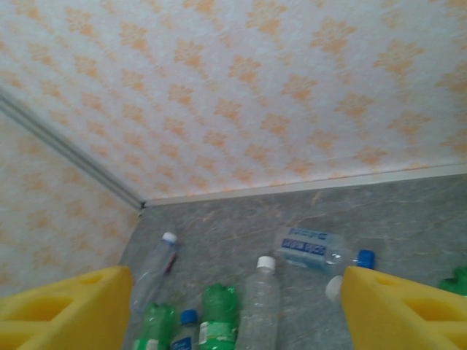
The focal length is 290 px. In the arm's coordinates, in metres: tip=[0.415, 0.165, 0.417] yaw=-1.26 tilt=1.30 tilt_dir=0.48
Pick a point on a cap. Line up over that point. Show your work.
Cap: at (333, 288)
Where the gripper would land: below the picture
Gap right in the picture: about -0.043 m
Gap up in the picture: about 0.142 m
Picture right, in the arm's axes = (cos(yaw), sin(yaw)) = (cos(-1.26), sin(-1.26)) = (0.306, -0.952)
Picture up, in the arm's axes = (-sin(yaw), cos(yaw)) = (0.952, 0.306)
Move = gap right * picture right + gap up * picture up = -0.043 * (0.306, -0.952) + 0.142 * (0.952, 0.306) = (0.122, 0.084) m
New position = tip + move = (0.415, 0.165) + (0.122, 0.084) = (0.537, 0.249) m
Length of the move = sqrt(0.122^2 + 0.084^2) = 0.148 m
Lined up to begin with (within 0.02 m)? 0.148 >= 0.02, so no
